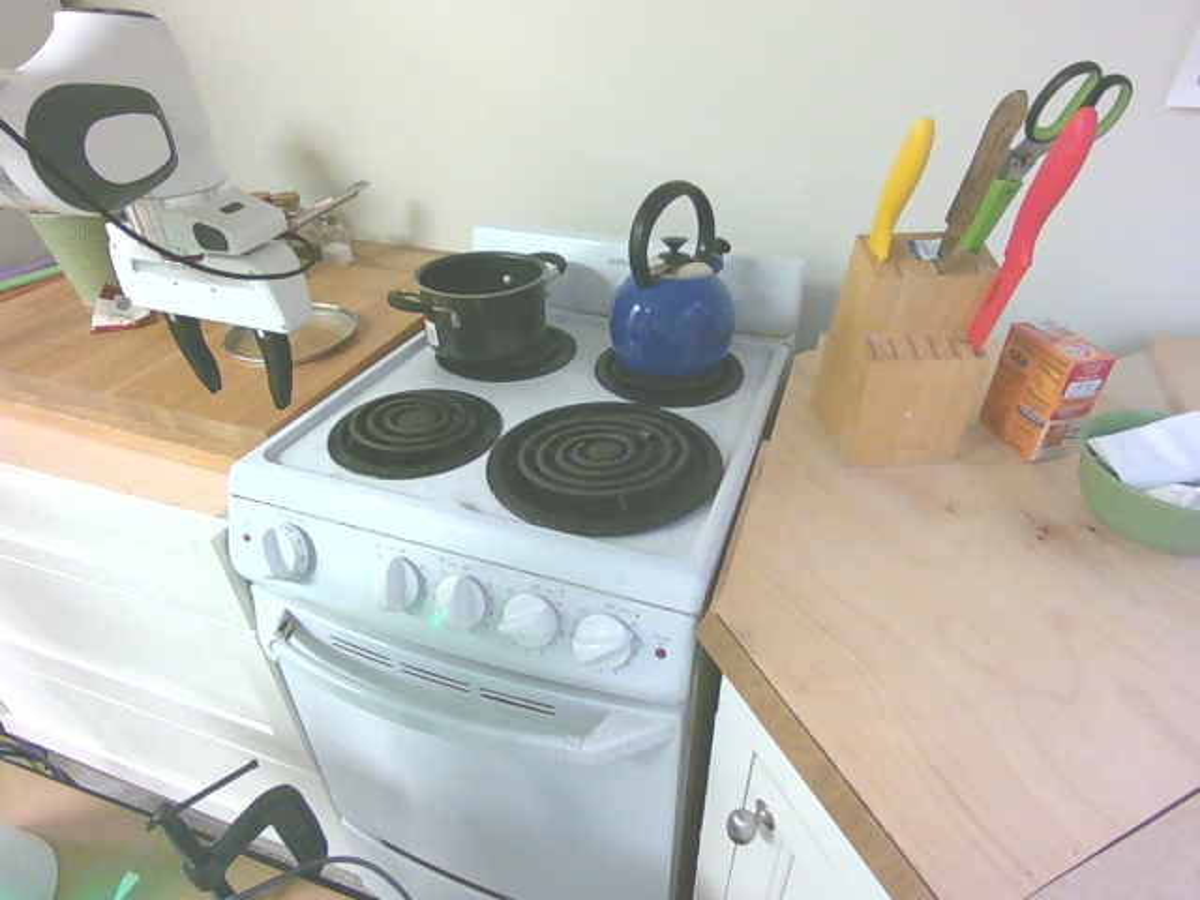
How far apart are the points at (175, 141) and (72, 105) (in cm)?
8.2
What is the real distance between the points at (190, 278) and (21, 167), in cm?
17.8
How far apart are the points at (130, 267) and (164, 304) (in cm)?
4.3
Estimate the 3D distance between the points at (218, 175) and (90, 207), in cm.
12.4
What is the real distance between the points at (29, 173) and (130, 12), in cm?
14.7
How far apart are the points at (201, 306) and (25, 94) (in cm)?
22.1
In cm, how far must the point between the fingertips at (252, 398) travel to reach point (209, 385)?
4.5
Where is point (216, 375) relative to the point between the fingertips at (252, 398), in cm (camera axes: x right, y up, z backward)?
-3.8, 2.4, -0.3
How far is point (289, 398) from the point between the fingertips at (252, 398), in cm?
4.8
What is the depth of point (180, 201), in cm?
59.9
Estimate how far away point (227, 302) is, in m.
0.660
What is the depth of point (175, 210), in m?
0.598
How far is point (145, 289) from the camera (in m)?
0.689
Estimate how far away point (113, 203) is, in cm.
52.9
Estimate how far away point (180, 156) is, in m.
0.586
